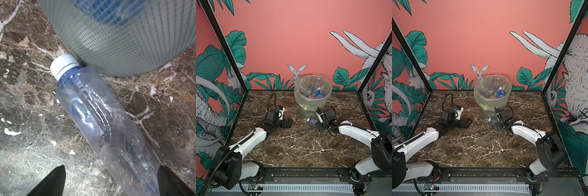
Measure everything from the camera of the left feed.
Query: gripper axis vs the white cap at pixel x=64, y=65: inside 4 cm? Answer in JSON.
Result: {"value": false}
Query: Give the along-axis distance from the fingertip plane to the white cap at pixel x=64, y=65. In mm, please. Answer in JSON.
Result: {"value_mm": 70}
